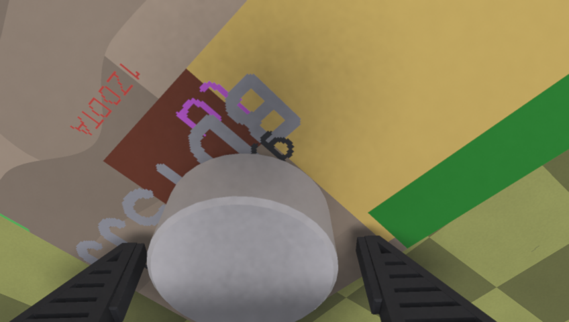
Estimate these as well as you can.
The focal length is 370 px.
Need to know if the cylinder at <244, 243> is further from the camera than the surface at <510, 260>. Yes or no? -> No
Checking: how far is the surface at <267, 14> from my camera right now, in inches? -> Roughly 3.4in from the viewpoint.
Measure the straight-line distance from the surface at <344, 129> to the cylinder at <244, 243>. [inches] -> Roughly 1.6in.
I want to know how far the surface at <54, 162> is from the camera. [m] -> Looks like 0.106m.
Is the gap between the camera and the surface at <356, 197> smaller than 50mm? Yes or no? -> No
